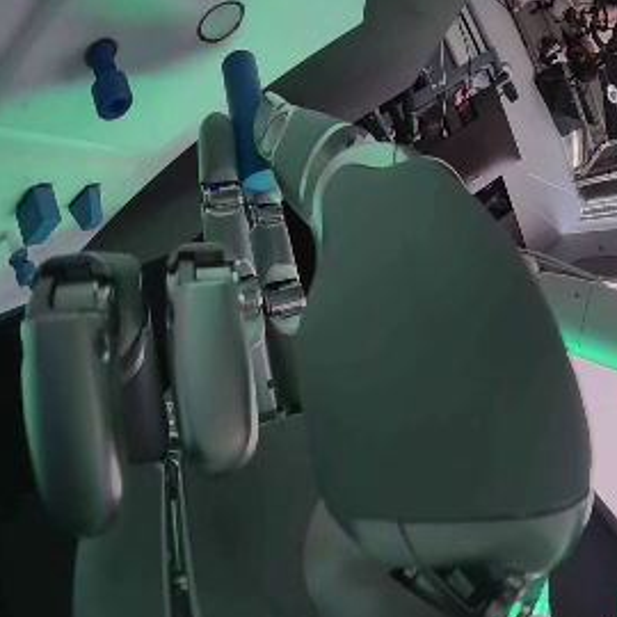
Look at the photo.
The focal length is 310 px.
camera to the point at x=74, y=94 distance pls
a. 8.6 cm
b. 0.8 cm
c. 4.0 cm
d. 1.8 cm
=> a.
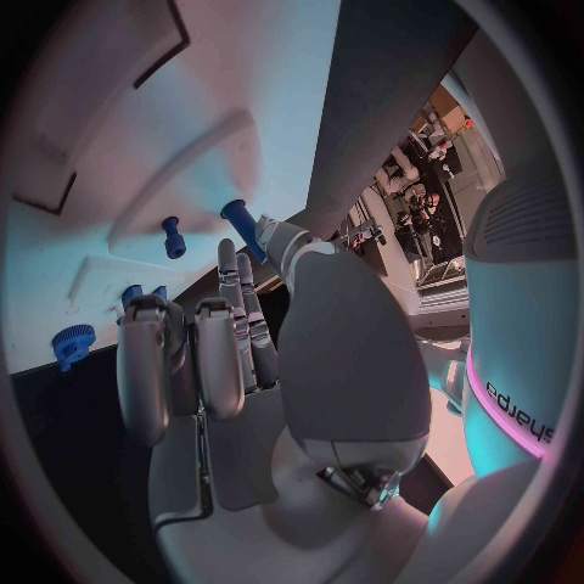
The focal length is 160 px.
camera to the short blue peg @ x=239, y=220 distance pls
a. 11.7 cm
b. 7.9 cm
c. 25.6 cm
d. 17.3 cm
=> a.
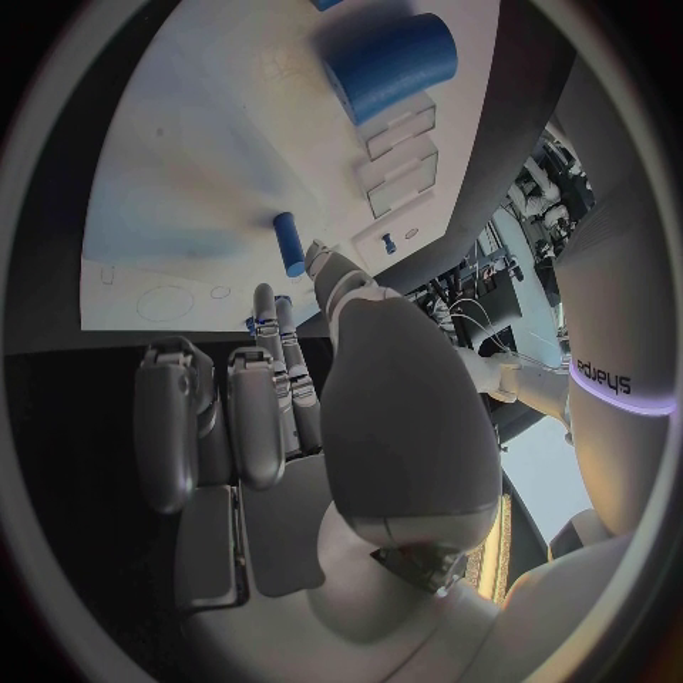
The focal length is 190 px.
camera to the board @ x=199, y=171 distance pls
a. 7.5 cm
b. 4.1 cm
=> a.
